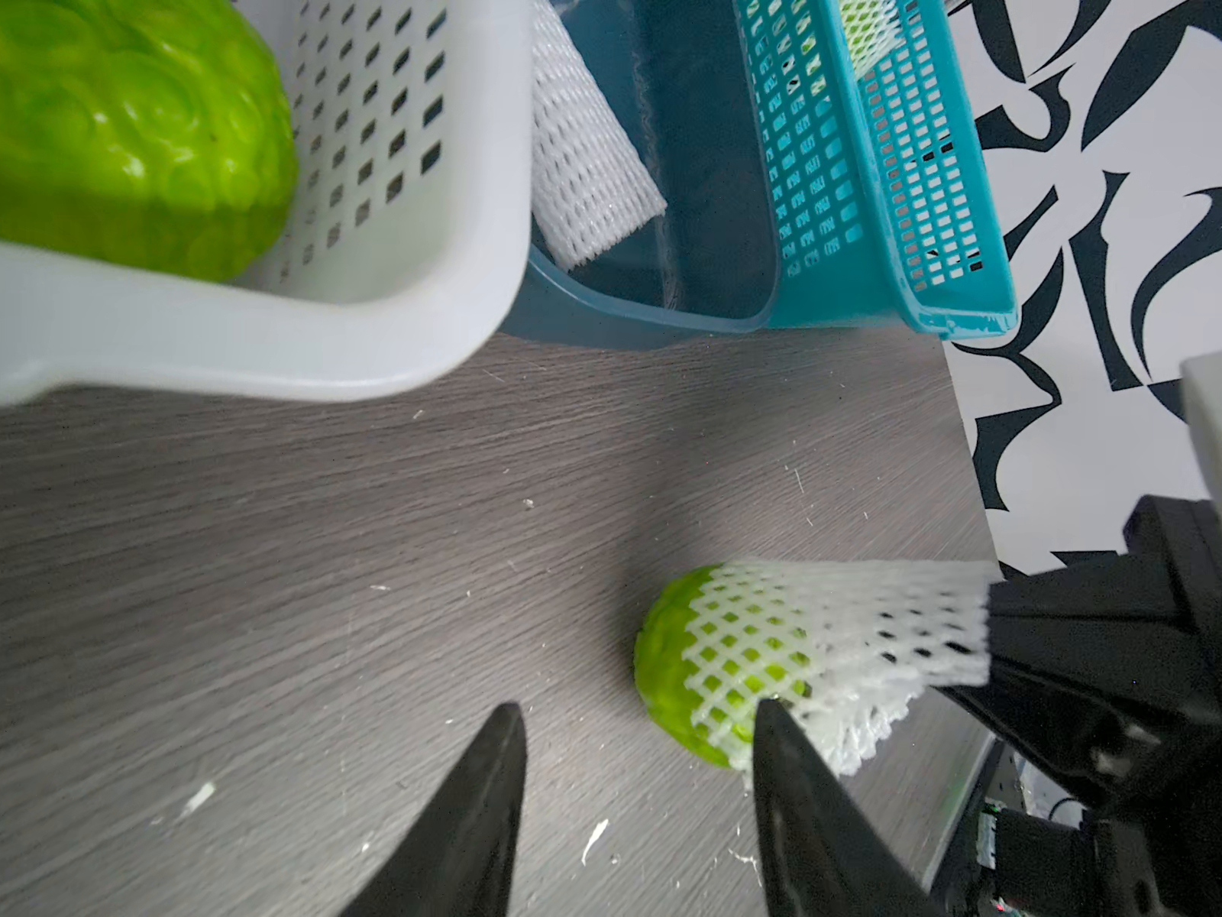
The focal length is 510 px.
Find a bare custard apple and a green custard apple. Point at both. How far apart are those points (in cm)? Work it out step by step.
Bare custard apple: pixel (80, 134), depth ≈ 8.9 cm
Green custard apple: pixel (665, 673), depth ≈ 19.4 cm
Gap across the image ≈ 17.1 cm
Depth gap = 19.4 - 8.9 = 10.5 cm
Straight-line distance = √(gap across the image² + depth gap²) = √(17.1² + 10.5²) = 20.1 cm
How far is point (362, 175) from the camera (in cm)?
12.5
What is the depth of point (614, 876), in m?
0.20
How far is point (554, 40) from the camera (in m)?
0.21
